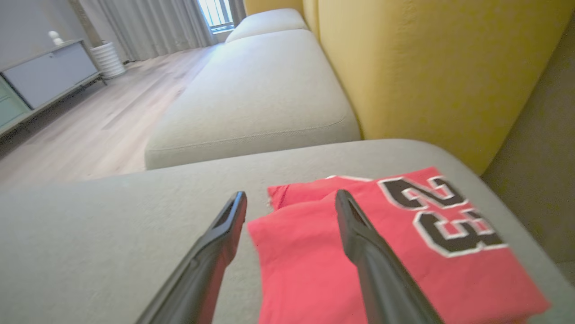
Input: Where in the image do you see a yellow backrest, and how far from the camera (in centimeters)?
Output: x=426, y=68, 36.8 cm
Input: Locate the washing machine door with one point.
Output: I don't see the washing machine door anywhere in the frame.
Input: Point to the grey cabinet, then give the depth in centimeters.
Output: x=50, y=71, 182.0 cm
